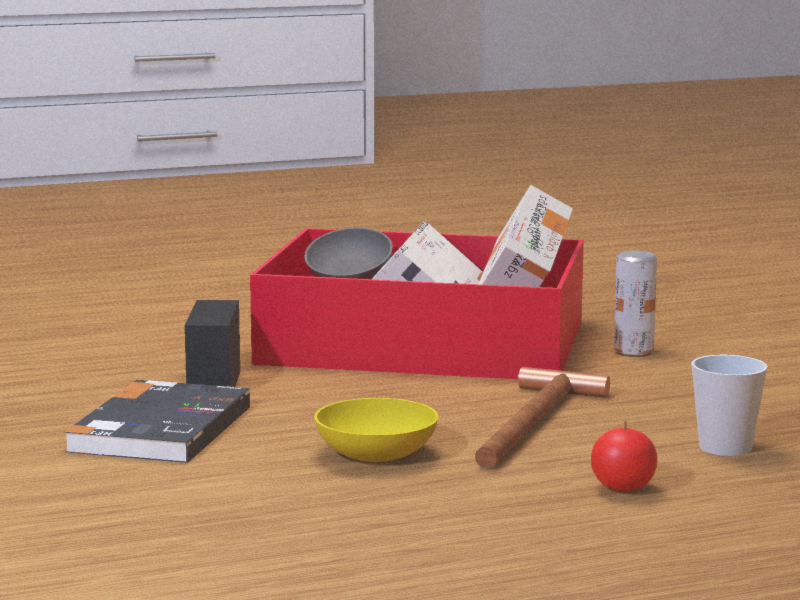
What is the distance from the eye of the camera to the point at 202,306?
2.33 meters

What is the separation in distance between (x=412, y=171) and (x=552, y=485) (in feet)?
6.28

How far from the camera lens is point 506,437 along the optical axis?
2060 mm

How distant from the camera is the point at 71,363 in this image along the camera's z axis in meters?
2.43

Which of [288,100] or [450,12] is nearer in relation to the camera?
[288,100]

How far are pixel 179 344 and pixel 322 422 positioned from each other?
19.34 inches

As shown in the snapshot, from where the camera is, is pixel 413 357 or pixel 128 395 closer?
pixel 128 395

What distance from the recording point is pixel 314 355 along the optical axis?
7.891ft

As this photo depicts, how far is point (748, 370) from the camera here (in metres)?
2.10

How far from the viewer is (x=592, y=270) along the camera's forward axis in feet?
9.70

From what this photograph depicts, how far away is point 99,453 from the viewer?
2.07 meters

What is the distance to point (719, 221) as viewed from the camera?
10.939ft

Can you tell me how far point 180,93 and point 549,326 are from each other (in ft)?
5.24

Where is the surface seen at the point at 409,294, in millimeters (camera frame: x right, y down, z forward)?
(12, -7, 2362)

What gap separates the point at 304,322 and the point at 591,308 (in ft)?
1.69

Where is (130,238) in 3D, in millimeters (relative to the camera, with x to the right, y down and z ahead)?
(-460, -105, 3185)

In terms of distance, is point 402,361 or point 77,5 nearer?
point 402,361
